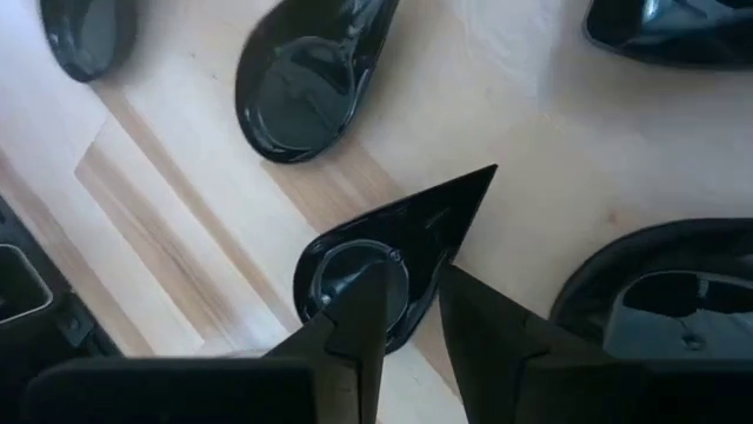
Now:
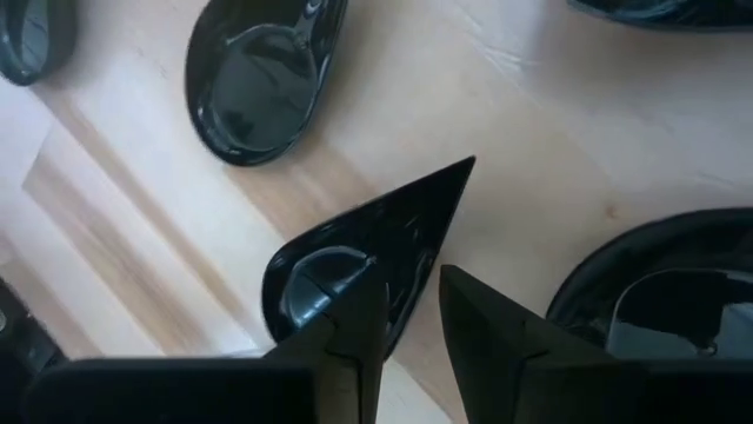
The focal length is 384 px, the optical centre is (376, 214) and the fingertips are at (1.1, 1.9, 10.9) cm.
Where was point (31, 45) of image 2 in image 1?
[88, 46]
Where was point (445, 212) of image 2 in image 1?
[466, 214]
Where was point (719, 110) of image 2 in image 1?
[714, 134]
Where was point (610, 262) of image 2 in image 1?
[609, 262]
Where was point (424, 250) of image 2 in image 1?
[445, 247]
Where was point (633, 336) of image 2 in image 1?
[628, 331]
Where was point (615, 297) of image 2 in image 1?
[613, 295]
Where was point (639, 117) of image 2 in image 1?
[642, 137]
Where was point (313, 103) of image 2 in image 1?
[353, 109]
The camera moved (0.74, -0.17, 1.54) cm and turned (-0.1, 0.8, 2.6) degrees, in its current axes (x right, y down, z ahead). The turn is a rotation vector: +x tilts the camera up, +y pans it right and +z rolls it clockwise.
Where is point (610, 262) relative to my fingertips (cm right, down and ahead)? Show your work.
Match in image 1: (609, 262)
Lens distortion: small
Without the rotation = (609, 262) rotated by (0.1, -0.8, -2.6) degrees = (604, 251)
Parallax in y = 251 - 262 = -11 px
Pixels from centre = 251 - 214 = 37 px
Depth = (focal length * move down - pixels from centre * move ahead) / parallax = (384 * (-0.17) - 37 * 1.54) / (-11) = (-65.28 - 56.98) / (-11) = -122.26 / (-11) = 11.1 cm
Right of the camera = (x - centre x) * depth / focal length = (610 - 376) * 11.1 / 384 = 6.8 cm
Down from the camera = (y - centre y) * depth / focal length = (262 - 214) * 11.1 / 384 = 1.4 cm
From the fingertips = (right, down, depth) - fingertips = (6.8, 1.4, 11.1) - (1.1, 1.9, 10.9) = (5.7, -0.5, 0.2) cm
Is that point where the fingertips would close? no
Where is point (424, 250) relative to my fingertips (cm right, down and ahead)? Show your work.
Match in image 1: (445, 247)
Lens distortion: small
Without the rotation = (445, 247) rotated by (0.1, -0.8, -2.6) degrees = (441, 243)
Parallax in x = 441 - 424 = 17 px
Pixels from centre = 441 - 376 = 65 px
Depth = (focal length * move right - pixels from centre * move ahead) / parallax = (384 * 0.74 - 65 * 1.54) / 17 = (284.16 - 100.1) / 17 = 184.06 / 17 = 10.8 cm
Right of the camera = (x - centre x) * depth / focal length = (424 - 376) * 10.8 / 384 = 1.4 cm
Down from the camera = (y - centre y) * depth / focal length = (250 - 214) * 10.8 / 384 = 1.0 cm
From the fingertips = (right, down, depth) - fingertips = (1.4, 1.0, 10.8) - (1.1, 1.9, 10.9) = (0.3, -0.9, -0.1) cm
Is that point where the fingertips would close? yes
